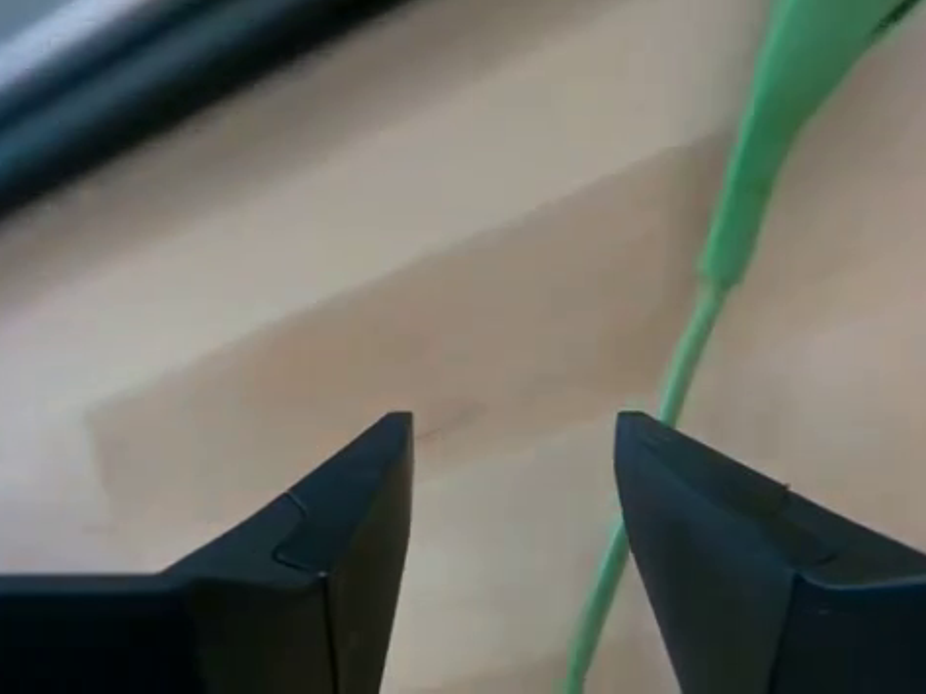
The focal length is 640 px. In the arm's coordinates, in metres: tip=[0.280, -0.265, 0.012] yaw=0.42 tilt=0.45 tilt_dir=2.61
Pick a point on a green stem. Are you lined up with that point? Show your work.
Green stem: at (688, 354)
Spot straight below the gripper: (554, 423)
Error right in the picture ≈ 0.028 m
Error up in the picture ≈ 0.015 m
Picture right, in the arm's axes = (cos(yaw), sin(yaw)) = (cos(0.42), sin(0.42)) = (0.913, 0.408)
Picture up, in the arm's axes = (-sin(yaw), cos(yaw)) = (-0.408, 0.913)
Move = error right · picture right + error up · picture up = 0.028 · (0.913, 0.408) + 0.015 · (-0.408, 0.913) = (0.019, 0.025) m
New position = tip + move = (0.280, -0.265) + (0.019, 0.025) = (0.299, -0.240) m
Distance to move = √(0.019² + 0.025²) = 0.031 m
Lined up (within 0.02 m)? 0.031 ≥ 0.02, so no
